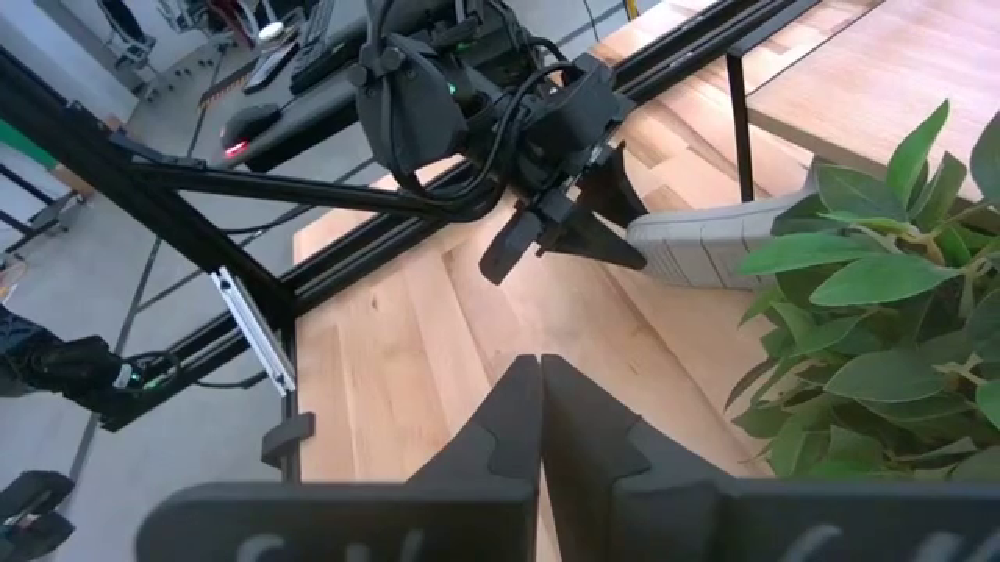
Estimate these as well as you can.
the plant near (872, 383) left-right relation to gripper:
right
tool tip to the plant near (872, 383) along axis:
4.0 centimeters
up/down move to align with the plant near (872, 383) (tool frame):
2.8 centimeters down
